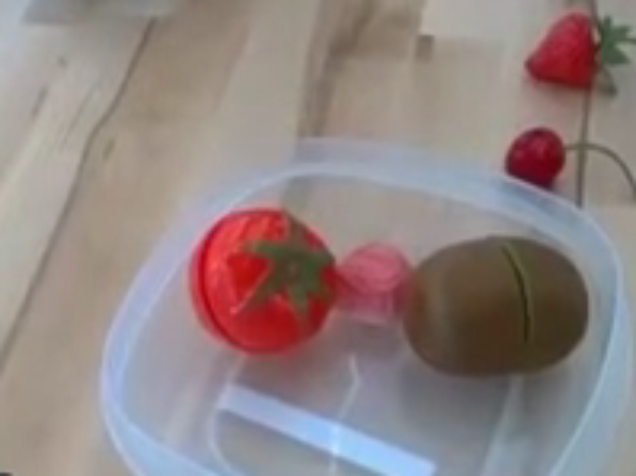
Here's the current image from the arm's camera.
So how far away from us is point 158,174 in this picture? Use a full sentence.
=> The distance from the camera to point 158,174 is 488 millimeters.
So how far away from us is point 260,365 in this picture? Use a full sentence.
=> The distance from the camera to point 260,365 is 403 millimeters.
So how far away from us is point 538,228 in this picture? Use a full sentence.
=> The distance from the camera to point 538,228 is 446 millimeters.
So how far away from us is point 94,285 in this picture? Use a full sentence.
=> The distance from the camera to point 94,285 is 442 millimeters.
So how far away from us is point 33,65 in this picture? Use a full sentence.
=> The distance from the camera to point 33,65 is 549 millimeters.
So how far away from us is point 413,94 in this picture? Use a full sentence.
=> The distance from the camera to point 413,94 is 520 millimeters.
